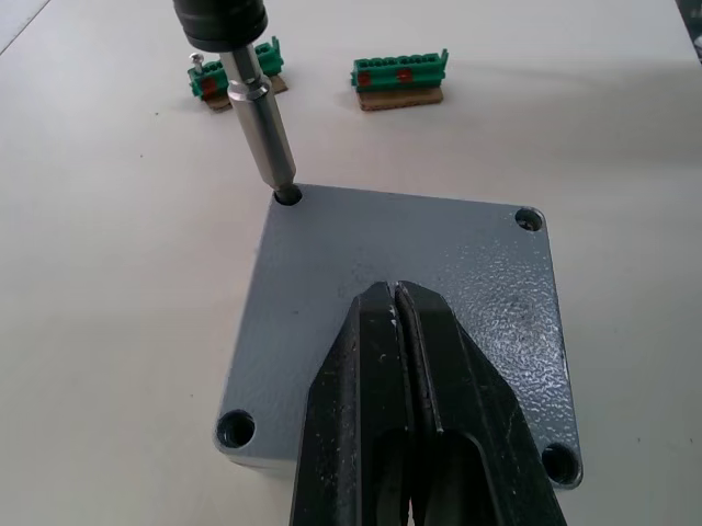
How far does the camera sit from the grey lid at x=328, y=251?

11cm

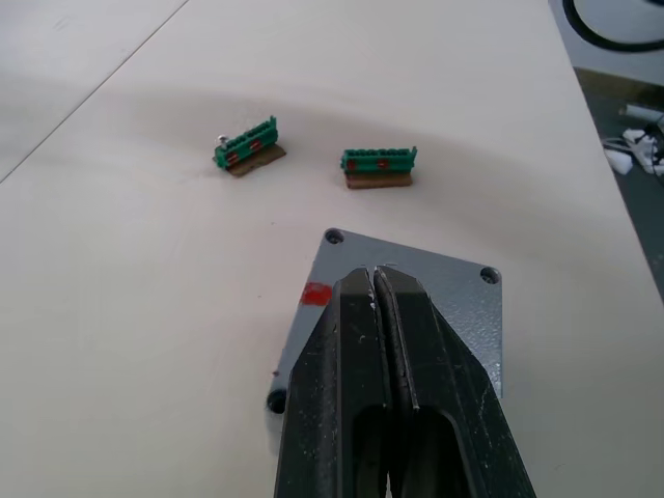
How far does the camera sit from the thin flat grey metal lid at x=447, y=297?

14cm

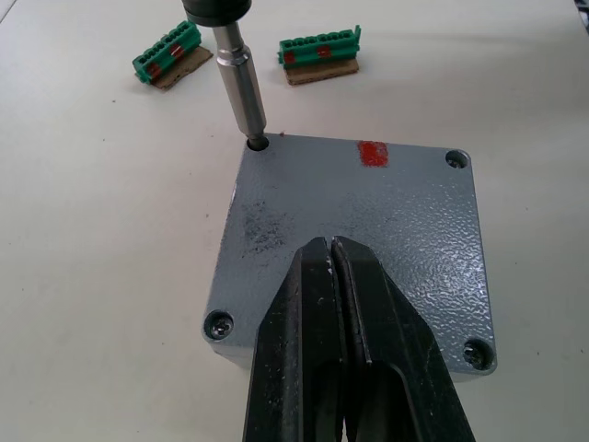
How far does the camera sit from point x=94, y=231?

15cm

